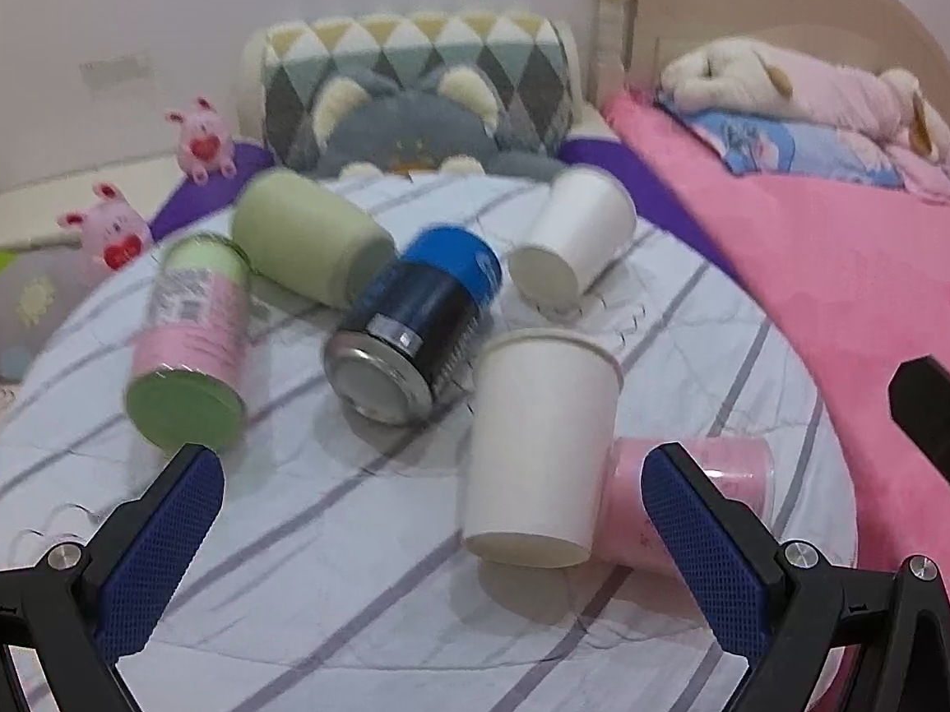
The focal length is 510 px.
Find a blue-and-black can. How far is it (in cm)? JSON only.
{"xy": [400, 341], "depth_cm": 24.2}
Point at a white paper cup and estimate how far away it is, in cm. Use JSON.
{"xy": [547, 386], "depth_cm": 20.5}
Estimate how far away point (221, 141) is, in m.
0.879
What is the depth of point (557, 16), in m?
1.074
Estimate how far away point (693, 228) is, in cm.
70.9
